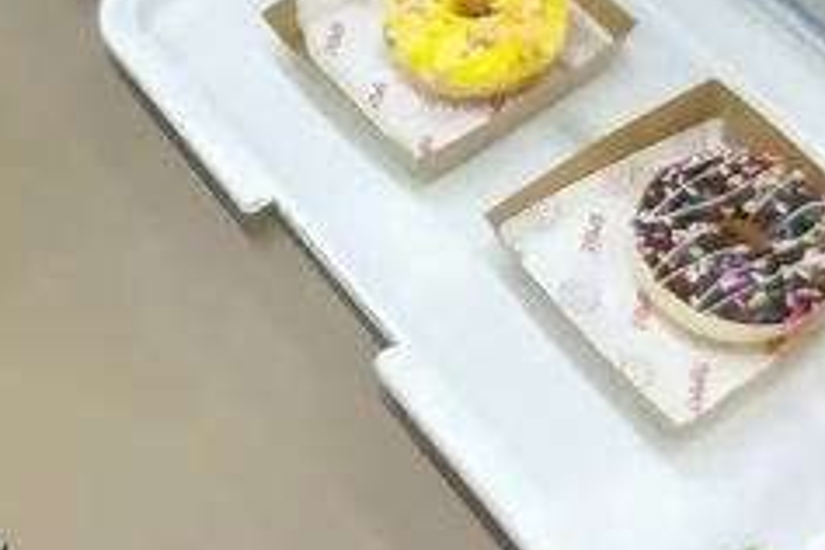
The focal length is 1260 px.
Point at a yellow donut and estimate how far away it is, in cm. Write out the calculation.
Pixel: (475, 12)
Opposite edges: (388, 22), (565, 22)
Apparent size = 565 - 388 = 177 px
True size ~ 8.9 cm
Depth = focal length * true size / apparent size = 1260 * 8.9 / 177 = 63.4 cm
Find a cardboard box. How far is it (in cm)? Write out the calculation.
Pixel: (565, 228)
Opposite edges: (610, 135), (799, 367)
Apparent size = sqrt((799 - 610)**2 + (367 - 135)**2) = 299 px
True size ~ 13.6 cm
Depth = focal length * true size / apparent size = 1260 * 13.6 / 299 = 57.3 cm
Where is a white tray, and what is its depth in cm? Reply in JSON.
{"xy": [628, 509], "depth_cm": 48.8}
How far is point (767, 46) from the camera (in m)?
0.623
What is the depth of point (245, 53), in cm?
65.2
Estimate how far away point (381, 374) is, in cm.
51.5
